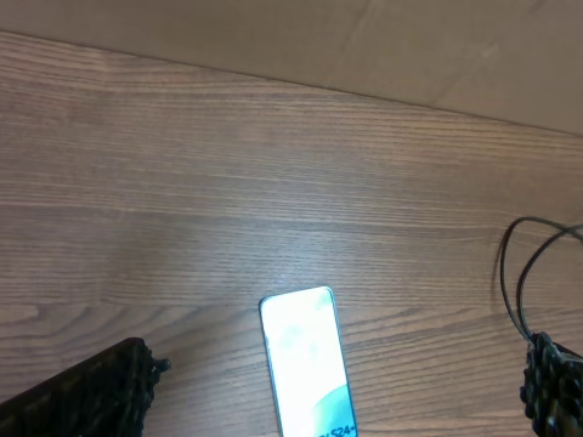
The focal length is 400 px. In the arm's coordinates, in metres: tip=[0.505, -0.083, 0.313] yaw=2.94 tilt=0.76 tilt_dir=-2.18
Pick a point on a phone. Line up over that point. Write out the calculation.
Phone: at (313, 401)
Where the gripper would land: (229, 320)
Error right in the image ≈ 0.085 m
Error up in the image ≈ -0.078 m
Image right, in the arm's axes = (cos(yaw), sin(yaw)) = (cos(2.94), sin(2.94)) = (-0.980, 0.200)
Image up, in the arm's axes = (-sin(yaw), cos(yaw)) = (-0.200, -0.980)
Move = error right × image right + error up × image up = 0.085 × (-0.980, 0.200) + (-0.078) × (-0.200, -0.980) = (-0.068, 0.093) m
New position = tip + move = (0.505, -0.083) + (-0.068, 0.093) = (0.437, 0.010) m
Distance to move = √((-0.068)² + 0.093²) = 0.115 m
Lined up to begin with (within 0.02 m)? 0.115 ≥ 0.02, so no
